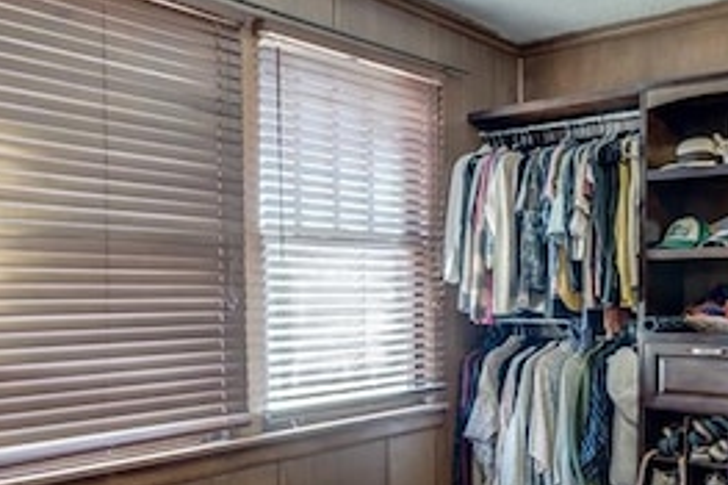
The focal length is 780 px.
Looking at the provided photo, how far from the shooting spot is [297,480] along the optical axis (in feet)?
10.2

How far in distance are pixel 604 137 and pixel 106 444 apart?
2313 millimetres

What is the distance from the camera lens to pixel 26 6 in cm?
263

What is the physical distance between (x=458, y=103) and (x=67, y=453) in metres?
2.24

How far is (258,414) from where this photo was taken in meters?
3.04

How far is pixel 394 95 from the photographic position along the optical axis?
3571 millimetres

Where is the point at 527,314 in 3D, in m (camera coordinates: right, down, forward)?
(0.80, 0.35, 3.69)

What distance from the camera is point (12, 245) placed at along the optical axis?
254 centimetres

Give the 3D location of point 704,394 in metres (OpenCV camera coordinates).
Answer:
(1.38, 0.62, 2.93)

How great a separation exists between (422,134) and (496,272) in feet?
2.41

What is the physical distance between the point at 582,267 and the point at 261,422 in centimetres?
146

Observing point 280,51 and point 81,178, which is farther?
point 280,51

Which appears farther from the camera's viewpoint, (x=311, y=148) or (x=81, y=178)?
(x=311, y=148)

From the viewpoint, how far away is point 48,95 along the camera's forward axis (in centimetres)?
265

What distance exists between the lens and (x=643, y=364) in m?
3.14

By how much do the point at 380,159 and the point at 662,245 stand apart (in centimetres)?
128

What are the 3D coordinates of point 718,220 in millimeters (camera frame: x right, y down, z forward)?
(1593, -106, 3285)

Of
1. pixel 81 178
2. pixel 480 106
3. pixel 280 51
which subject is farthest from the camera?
pixel 480 106

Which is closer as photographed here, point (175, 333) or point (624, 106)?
point (175, 333)

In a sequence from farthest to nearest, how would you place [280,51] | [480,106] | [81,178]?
[480,106] > [280,51] > [81,178]

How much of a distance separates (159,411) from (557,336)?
1859 millimetres

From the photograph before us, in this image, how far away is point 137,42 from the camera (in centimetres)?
284

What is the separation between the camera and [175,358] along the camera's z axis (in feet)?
9.37
